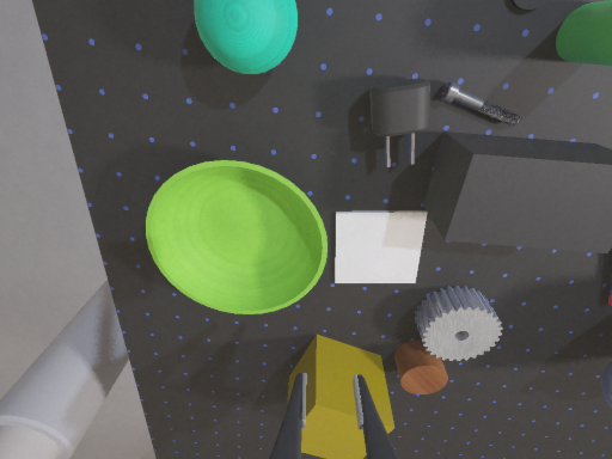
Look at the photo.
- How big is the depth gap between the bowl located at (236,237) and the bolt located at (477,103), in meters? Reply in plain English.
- The bowl located at (236,237) is 0.05 m farther back.
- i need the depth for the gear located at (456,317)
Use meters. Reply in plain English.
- Close to 0.22 m.
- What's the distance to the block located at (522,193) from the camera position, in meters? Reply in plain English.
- Estimated at 0.15 m.
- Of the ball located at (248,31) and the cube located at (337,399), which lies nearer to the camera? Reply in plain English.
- Looks like the ball.
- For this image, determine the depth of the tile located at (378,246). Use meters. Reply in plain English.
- 0.22 m from the camera.
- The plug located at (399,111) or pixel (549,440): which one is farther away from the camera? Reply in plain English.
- It would be pixel (549,440).
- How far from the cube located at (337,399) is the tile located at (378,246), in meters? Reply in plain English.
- That's roughly 0.11 m.
